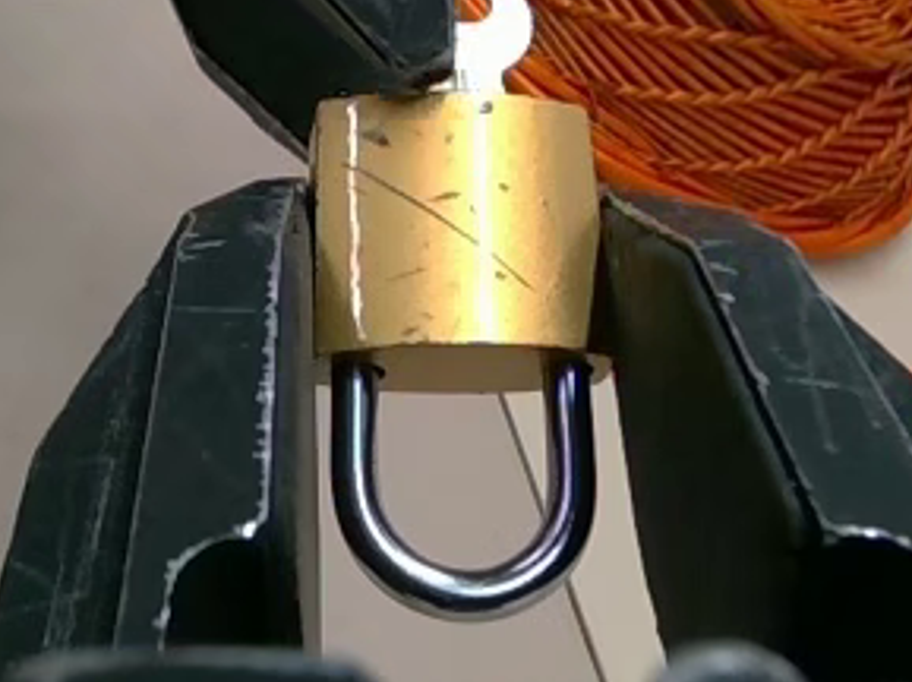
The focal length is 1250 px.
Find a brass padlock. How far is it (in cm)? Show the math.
Pixel: (452, 194)
Edge pixels: (453, 83), (464, 617)
Size in the image = √((464 − 453)² + (617 − 83)²) = 534 px
Physical size ≈ 4.3 cm
Depth = focal length × physical size ÷ size in the image = 1250 × 4.3 ÷ 534 = 10.1 cm
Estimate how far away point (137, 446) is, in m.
0.068
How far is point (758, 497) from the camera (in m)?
0.068
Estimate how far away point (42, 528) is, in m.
0.066
